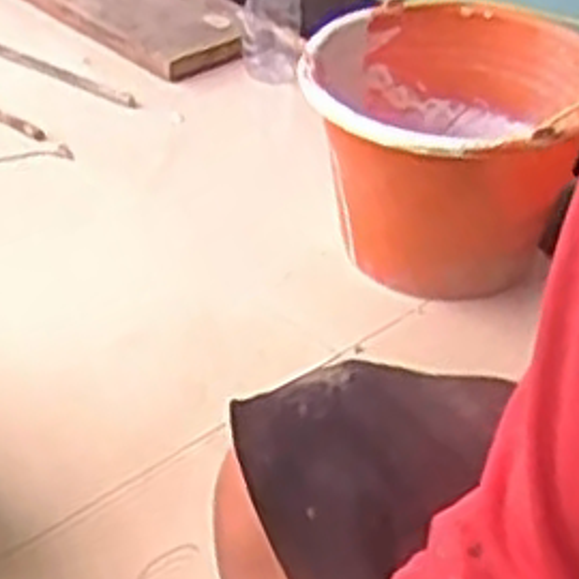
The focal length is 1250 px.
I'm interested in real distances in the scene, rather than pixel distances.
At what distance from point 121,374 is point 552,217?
423 mm

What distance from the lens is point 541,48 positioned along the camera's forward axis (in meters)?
1.211

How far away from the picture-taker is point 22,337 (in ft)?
3.669

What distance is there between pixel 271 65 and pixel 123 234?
330 millimetres

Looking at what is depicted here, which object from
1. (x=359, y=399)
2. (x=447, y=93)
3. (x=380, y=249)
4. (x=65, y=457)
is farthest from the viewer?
(x=447, y=93)

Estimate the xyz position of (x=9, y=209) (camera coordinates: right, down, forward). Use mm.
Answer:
(-283, -81, 1274)

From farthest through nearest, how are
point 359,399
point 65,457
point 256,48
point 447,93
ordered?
point 256,48 → point 447,93 → point 65,457 → point 359,399

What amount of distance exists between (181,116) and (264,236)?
0.244 metres

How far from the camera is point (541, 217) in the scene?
44.61 inches

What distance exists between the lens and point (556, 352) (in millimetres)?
347

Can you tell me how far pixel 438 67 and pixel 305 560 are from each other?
809 mm

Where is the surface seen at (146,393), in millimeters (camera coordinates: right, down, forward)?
(-123, 90, 1080)

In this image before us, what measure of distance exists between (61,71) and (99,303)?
39.7cm

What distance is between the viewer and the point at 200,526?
911mm

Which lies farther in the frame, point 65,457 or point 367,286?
point 367,286

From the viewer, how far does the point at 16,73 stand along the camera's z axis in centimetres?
144.0

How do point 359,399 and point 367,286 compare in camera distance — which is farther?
point 367,286

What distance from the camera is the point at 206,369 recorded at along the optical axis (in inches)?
43.54

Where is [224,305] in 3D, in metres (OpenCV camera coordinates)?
(-0.061, 0.015, 1.166)

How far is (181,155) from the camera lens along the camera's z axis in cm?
135.1

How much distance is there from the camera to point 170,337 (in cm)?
112.7

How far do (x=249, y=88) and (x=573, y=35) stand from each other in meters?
0.406
